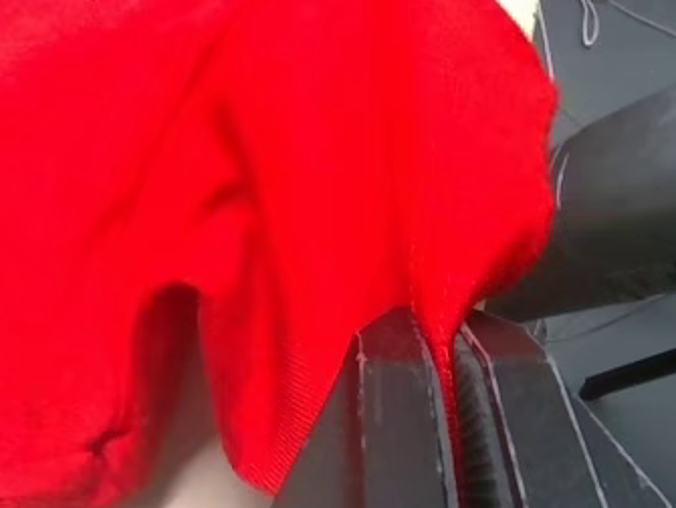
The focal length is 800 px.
Prompt: How distant is the spot at <37, 398> from the spot at <107, 382>? Report lengths in centimetres.
Response: 1.2 centimetres

Prompt: Compare the depth of the spot at <632, 188> and the cloth located at <384, 130>; which is closer to the camera?
Response: The cloth located at <384, 130>

Prompt: Give me the depth of the spot at <422, 261>. Report lengths in centimetres.
Response: 9.2 centimetres

Prompt: Who's farther from the camera here, the spot at <107, 382> or the spot at <555, 504>?
Response: The spot at <107, 382>

